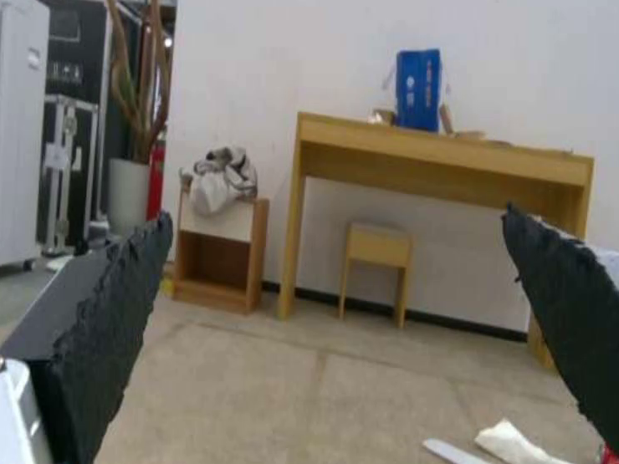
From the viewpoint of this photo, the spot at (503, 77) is 7 feet away.
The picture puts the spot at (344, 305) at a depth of 8 feet.
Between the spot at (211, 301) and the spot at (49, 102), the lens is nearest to the spot at (211, 301).
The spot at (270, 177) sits 8 feet from the camera.
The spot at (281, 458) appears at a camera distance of 3 feet.
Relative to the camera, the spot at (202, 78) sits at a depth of 8 feet.
